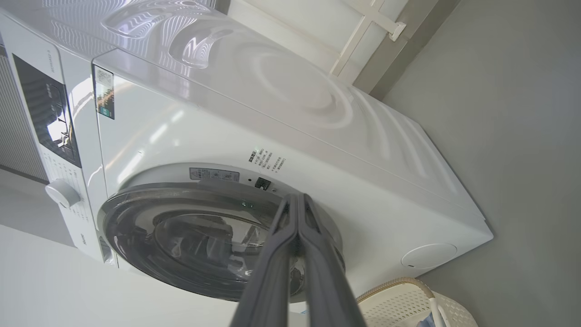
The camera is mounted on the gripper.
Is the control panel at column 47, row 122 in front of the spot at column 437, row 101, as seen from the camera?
yes

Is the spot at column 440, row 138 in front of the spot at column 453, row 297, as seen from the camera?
no

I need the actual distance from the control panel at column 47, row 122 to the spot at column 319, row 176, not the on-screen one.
39.8 centimetres

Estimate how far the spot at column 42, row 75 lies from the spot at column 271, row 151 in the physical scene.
29.8 centimetres

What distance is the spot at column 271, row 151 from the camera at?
29.0 centimetres

